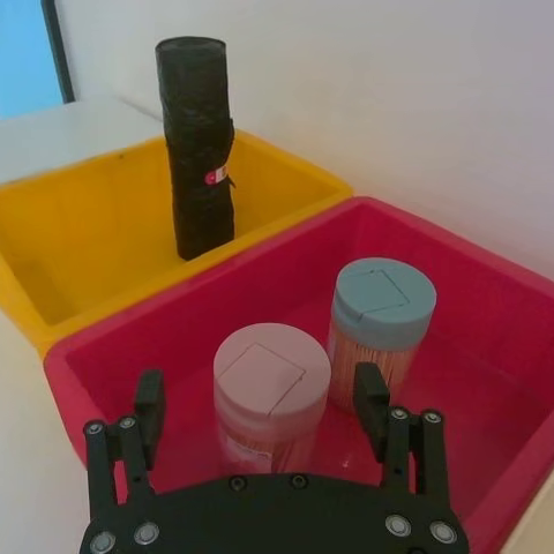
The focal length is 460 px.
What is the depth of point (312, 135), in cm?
43.6
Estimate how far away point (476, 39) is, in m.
0.29
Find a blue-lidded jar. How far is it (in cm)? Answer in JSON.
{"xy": [382, 320], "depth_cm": 21.6}
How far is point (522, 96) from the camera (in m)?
0.28
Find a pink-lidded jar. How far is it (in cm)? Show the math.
Position in the image: (271, 391)
Opposite edges: (214, 398), (327, 398)
Apparent size = 327 − 214 = 113 px
Physical size ≈ 4.7 cm
Depth = focal length × physical size ÷ apparent size = 460 × 4.7 ÷ 113 = 19.1 cm
